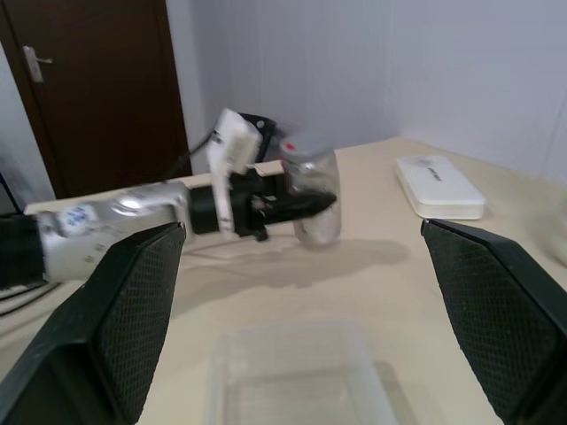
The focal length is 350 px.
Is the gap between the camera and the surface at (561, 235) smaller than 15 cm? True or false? False
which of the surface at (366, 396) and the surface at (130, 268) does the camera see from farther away The surface at (366, 396)
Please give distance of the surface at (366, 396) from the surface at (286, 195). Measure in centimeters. 17.5 cm
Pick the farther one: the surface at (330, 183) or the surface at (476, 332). The surface at (330, 183)
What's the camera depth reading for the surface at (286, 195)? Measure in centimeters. 32.7 cm
